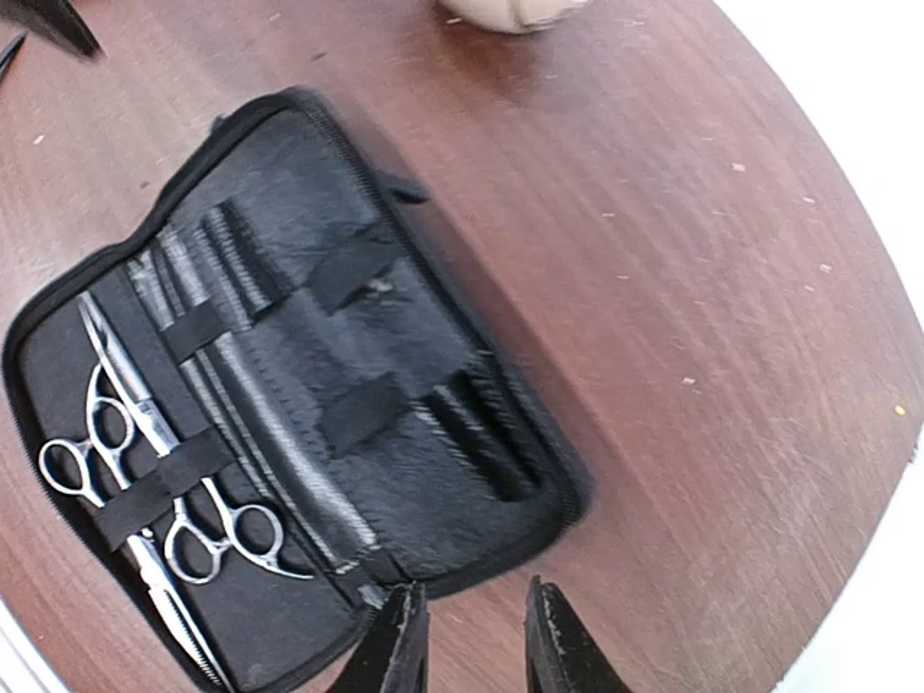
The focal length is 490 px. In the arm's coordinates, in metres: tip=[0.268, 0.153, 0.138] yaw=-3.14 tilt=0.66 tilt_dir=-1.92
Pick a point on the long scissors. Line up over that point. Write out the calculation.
Long scissors: at (136, 400)
Where the gripper would land: (409, 524)
Error right in the image ~ -0.124 m
Error up in the image ~ 0.049 m
Image right, in the arm's axes = (cos(yaw), sin(yaw)) = (cos(-3.14), sin(-3.14)) = (-1.000, -0.002)
Image up, in the arm's axes = (-sin(yaw), cos(yaw)) = (0.002, -1.000)
Move = error right * image right + error up * image up = -0.124 * (-1.000, -0.002) + 0.049 * (0.002, -1.000) = (0.124, -0.049) m
Goal = tip + move = (0.268, 0.153) + (0.124, -0.049) = (0.392, 0.104) m
Distance to move = sqrt(0.124**2 + (-0.049)**2) = 0.133 m
Lined up to begin with (within 0.02 m)? 0.133 >= 0.02, so no
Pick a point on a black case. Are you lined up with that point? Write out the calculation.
Black case: at (296, 331)
Where the gripper would land: (409, 524)
Error right in the image ~ -0.047 m
Error up in the image ~ 0.080 m
Image right, in the arm's axes = (cos(yaw), sin(yaw)) = (cos(-3.14), sin(-3.14)) = (-1.000, -0.002)
Image up, in the arm's axes = (-sin(yaw), cos(yaw)) = (0.002, -1.000)
Move = error right * image right + error up * image up = -0.047 * (-1.000, -0.002) + 0.080 * (0.002, -1.000) = (0.047, -0.080) m
Goal = tip + move = (0.268, 0.153) + (0.047, -0.080) = (0.315, 0.073) m
Distance to move = sqrt(0.047**2 + (-0.080)**2) = 0.093 m
Lined up (within 0.02 m)? 0.093 >= 0.02, so no
